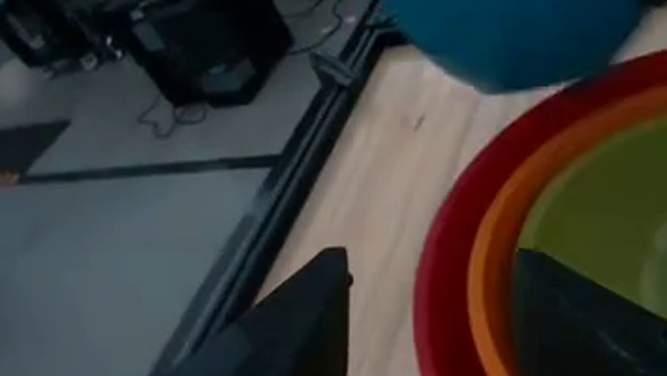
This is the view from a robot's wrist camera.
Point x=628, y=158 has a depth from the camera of 293 millimetres.
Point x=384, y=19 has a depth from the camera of 666 millimetres.
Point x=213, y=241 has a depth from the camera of 2082 millimetres.
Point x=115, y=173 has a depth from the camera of 2757 millimetres.
